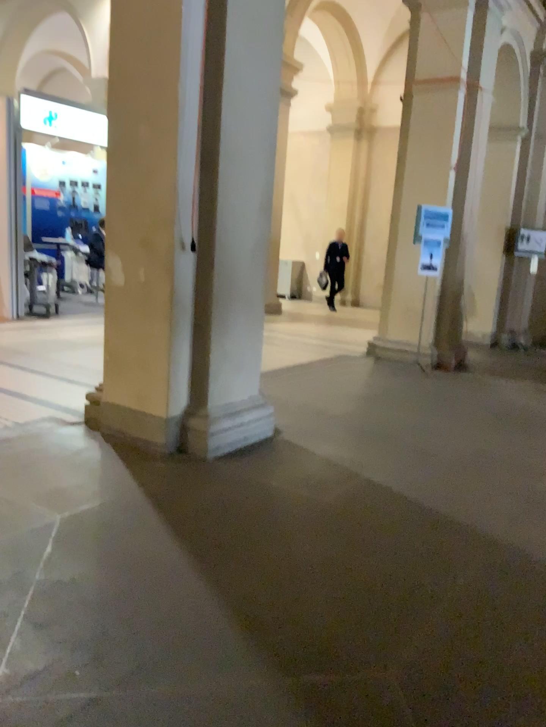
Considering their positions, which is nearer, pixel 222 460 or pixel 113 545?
pixel 113 545

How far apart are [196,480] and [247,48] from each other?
244 centimetres

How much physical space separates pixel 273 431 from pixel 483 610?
7.03 ft

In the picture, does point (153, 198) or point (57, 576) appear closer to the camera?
point (57, 576)

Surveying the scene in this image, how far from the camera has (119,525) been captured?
8.82 ft

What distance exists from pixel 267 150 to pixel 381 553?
2.40 meters

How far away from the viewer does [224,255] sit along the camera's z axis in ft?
11.9

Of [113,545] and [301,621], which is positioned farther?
[113,545]

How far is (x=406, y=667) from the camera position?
6.22 ft

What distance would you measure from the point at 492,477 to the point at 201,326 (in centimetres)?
195

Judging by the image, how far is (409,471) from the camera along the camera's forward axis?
11.9ft

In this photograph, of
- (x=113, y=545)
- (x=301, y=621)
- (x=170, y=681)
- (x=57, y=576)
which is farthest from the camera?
(x=113, y=545)

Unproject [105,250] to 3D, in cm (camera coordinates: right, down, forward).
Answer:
(-104, -69, 374)

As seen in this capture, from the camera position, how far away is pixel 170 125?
3.39 meters

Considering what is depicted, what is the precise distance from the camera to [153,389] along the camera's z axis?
361 centimetres

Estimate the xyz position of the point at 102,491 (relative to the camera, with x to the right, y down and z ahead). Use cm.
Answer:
(-86, 65, 304)

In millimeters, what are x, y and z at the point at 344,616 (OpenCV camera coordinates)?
(245, 894, 2133)

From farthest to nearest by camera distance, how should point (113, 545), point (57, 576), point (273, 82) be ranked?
1. point (273, 82)
2. point (113, 545)
3. point (57, 576)

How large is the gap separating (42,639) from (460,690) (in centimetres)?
129

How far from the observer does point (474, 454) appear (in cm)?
406

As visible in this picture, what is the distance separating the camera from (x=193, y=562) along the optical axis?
242 cm

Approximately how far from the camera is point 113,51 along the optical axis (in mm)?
3473

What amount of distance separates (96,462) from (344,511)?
1423mm
